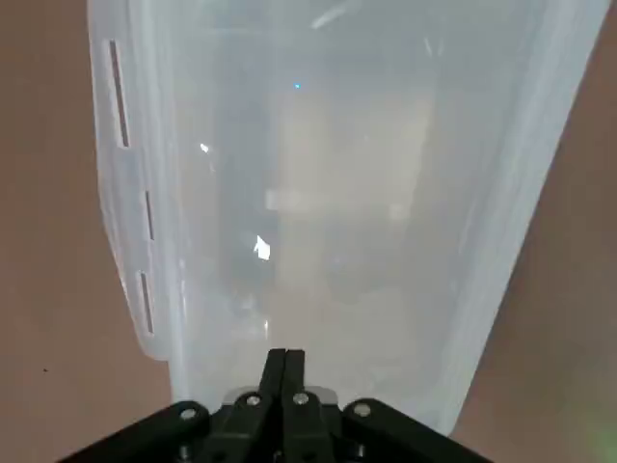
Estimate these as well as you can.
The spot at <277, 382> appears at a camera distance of 4.8 in.
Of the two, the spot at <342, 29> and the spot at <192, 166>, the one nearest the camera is the spot at <342, 29>.
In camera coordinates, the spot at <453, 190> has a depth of 10.1 in.
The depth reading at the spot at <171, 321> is 11.9 in.
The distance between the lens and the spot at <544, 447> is 15.2 in.
